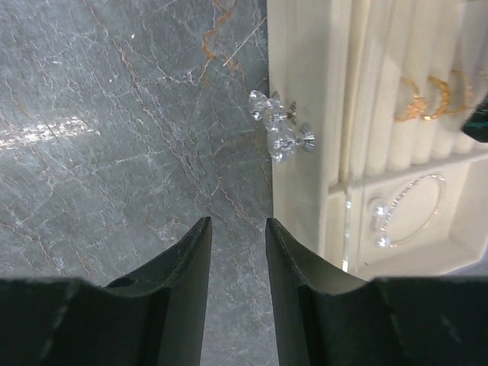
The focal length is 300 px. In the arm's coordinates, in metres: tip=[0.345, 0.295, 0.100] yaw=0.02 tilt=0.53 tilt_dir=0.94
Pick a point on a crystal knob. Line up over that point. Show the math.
Crystal knob: pixel (260, 104)
Going straight down, the gripper lands at: (200, 164)
Error right in the image ≈ 0.042 m
Error up in the image ≈ 0.043 m
Image right, in the arm's axes = (cos(yaw), sin(yaw)) = (cos(0.02), sin(0.02)) = (1.000, 0.020)
Image up, in the arm's axes = (-sin(yaw), cos(yaw)) = (-0.020, 1.000)
Move = error right · image right + error up · image up = 0.042 · (1.000, 0.020) + 0.043 · (-0.020, 1.000) = (0.041, 0.044) m
New position = tip + move = (0.345, 0.295) + (0.041, 0.044) = (0.386, 0.339) m
Length of the move = √(0.041² + 0.044²) = 0.060 m
Lined up before moving (within 0.02 m)? 0.060 ≥ 0.02, so no
